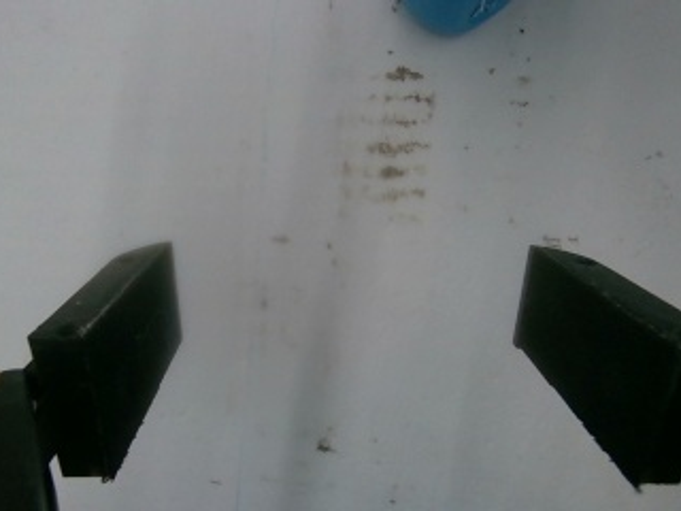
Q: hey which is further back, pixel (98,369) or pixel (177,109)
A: Pixel (177,109).
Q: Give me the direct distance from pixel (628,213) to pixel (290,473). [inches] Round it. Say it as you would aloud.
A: Eight inches.
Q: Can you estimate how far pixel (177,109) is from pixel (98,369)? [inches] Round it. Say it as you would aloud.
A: Seven inches.
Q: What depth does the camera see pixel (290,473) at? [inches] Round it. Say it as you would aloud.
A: Nine inches.
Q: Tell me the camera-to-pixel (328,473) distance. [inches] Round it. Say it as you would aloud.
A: Nine inches.
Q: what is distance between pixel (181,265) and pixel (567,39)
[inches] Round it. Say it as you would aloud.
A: Eight inches.
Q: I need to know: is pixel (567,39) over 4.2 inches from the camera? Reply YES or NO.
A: YES.
